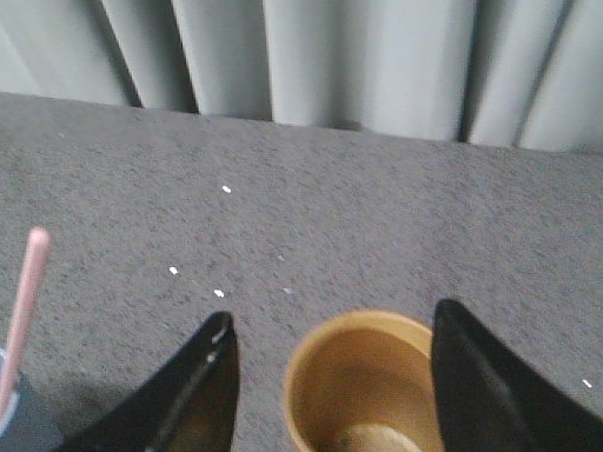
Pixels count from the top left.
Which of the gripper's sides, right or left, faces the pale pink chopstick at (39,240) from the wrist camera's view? left
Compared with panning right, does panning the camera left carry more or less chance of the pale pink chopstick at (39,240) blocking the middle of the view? more
